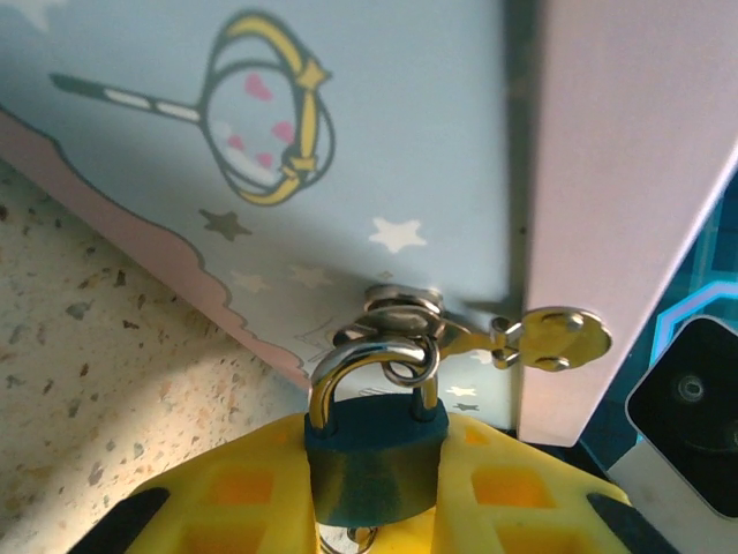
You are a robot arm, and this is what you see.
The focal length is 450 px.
Distance from the claw tips to the padlock seen at <373, 447> is estimated at 2.4 centimetres.
